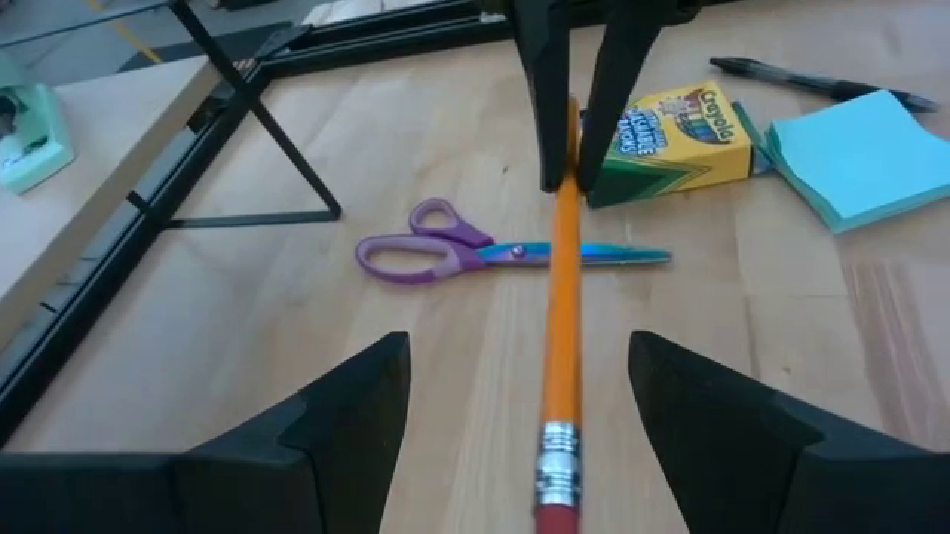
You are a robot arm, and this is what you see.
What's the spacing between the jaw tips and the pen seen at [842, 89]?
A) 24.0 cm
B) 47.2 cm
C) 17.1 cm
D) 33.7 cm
D

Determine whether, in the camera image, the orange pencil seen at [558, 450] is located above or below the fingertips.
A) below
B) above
A

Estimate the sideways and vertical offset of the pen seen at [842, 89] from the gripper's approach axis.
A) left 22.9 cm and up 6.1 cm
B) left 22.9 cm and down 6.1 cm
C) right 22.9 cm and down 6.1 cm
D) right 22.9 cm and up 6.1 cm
D

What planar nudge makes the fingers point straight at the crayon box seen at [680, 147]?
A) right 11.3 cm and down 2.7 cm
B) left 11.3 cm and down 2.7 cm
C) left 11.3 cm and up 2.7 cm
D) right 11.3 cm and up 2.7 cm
D

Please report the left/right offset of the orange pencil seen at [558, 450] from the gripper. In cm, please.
Right 0.3 cm.

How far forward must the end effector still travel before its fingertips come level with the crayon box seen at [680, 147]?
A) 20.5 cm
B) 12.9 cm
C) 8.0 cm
A

